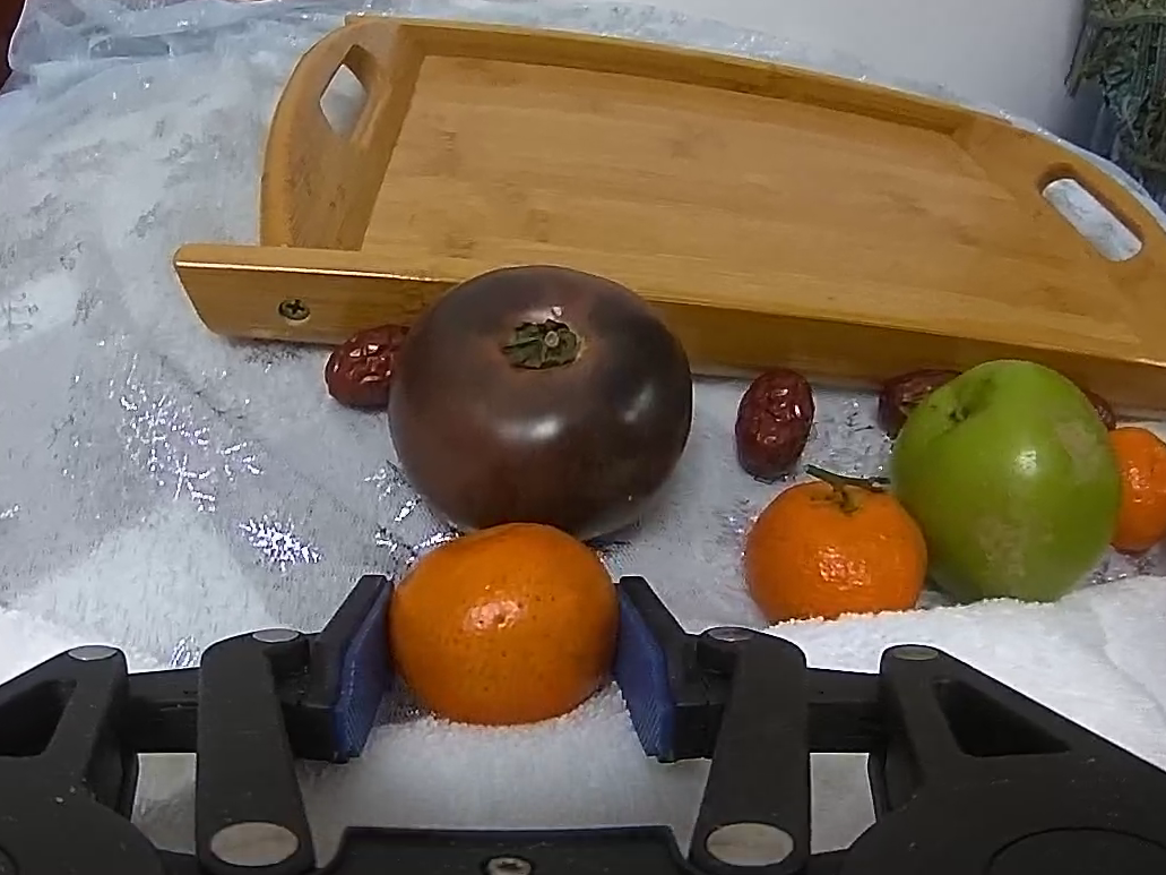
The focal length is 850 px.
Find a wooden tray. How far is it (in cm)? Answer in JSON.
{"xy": [822, 225], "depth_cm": 29.2}
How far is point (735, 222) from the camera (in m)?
0.28
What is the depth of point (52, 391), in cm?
20.1
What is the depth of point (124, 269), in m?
0.24
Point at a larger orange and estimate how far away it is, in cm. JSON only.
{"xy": [501, 624], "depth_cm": 12.8}
